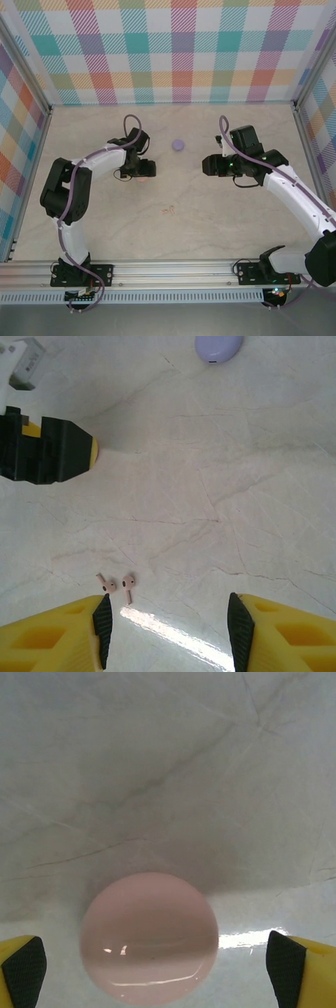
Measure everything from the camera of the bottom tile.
**Work out how far the gripper fingertips are from the round pale pink charging case at 148,939. In centimetres, please. Digits only.**
0.5

